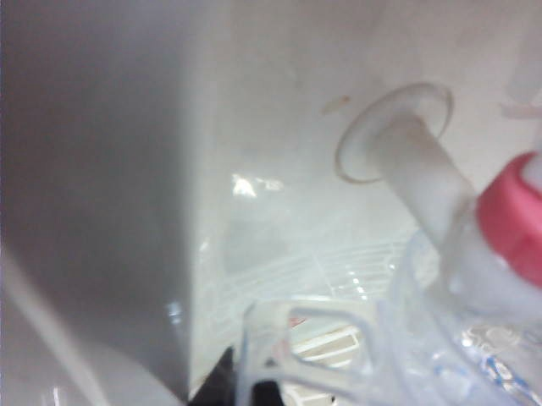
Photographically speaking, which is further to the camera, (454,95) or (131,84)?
(454,95)

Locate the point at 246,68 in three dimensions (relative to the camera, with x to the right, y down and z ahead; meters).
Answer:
(-0.006, -0.026, 0.073)

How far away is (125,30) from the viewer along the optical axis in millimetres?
62

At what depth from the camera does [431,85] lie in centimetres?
9.5

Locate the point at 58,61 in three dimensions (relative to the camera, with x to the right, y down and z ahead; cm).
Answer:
(-3.5, -2.3, 6.1)

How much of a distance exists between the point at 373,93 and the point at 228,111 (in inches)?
1.38

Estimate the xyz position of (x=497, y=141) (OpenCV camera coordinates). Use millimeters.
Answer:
(71, -20, 126)

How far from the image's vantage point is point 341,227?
0.128 metres

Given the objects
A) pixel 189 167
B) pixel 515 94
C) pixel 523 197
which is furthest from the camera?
pixel 515 94

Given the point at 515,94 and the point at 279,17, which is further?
the point at 515,94

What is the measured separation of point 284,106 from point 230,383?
57 millimetres

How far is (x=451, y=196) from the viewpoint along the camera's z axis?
87 mm

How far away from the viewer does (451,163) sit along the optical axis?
95mm

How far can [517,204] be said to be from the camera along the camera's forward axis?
0.063 meters

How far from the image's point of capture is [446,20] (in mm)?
83

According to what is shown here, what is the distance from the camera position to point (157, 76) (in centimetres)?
6.8

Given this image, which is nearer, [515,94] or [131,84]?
[131,84]

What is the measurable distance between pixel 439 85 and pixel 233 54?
5.5 cm

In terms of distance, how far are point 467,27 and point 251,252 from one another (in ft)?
0.261

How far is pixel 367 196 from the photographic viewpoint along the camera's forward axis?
0.398 feet

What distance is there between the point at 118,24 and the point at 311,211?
7.0 centimetres

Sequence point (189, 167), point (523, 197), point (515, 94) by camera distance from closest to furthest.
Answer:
point (523, 197) → point (189, 167) → point (515, 94)

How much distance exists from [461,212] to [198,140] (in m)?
0.057
